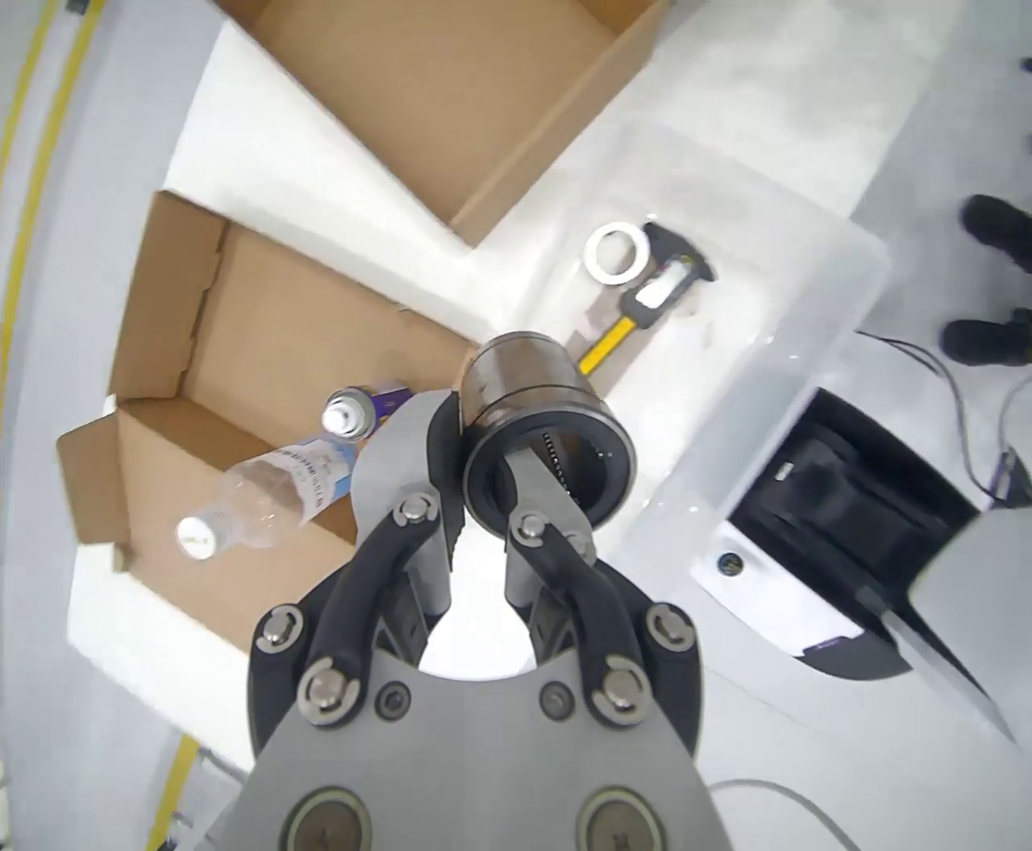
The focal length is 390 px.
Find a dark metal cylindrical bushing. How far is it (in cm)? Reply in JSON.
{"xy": [525, 391], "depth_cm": 12.3}
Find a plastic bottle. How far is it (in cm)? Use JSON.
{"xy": [270, 495], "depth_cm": 27.2}
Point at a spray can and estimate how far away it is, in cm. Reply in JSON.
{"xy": [359, 408], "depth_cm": 29.3}
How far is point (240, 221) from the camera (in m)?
0.376
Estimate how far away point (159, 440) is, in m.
0.371
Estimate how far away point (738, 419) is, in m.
0.306
